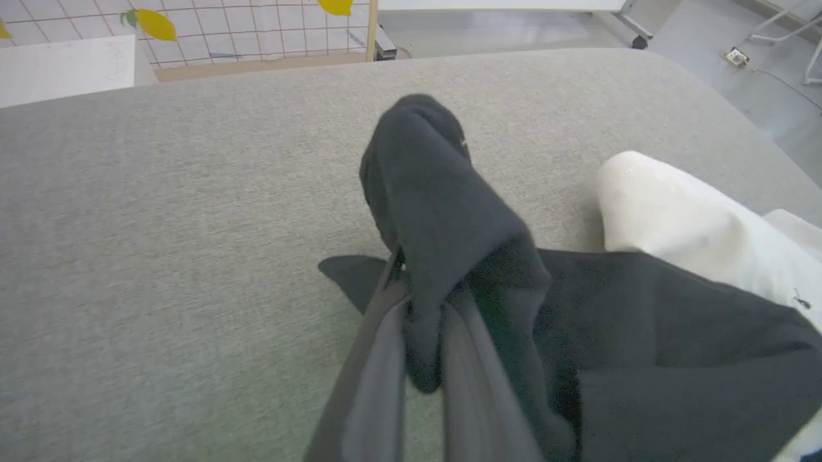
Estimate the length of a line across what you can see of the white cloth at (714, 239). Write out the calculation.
Physical span ≈ 4.5 cm
Endpoints: (701, 275), (730, 199)
Span in the image = √((730 − 701)² + (275 − 199)²) = 81 px
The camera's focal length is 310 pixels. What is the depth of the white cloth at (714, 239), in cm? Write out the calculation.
Distance = focal length × physical span / span in the image = 310 × 4.5 / 81 = 17.2 cm
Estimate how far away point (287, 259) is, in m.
0.149
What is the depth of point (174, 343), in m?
0.122
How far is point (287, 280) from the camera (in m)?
0.144
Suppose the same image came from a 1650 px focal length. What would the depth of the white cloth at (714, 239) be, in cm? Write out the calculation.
Distance = focal length × physical span / span in the image = 1650 × 4.5 / 81 = 91.7 cm
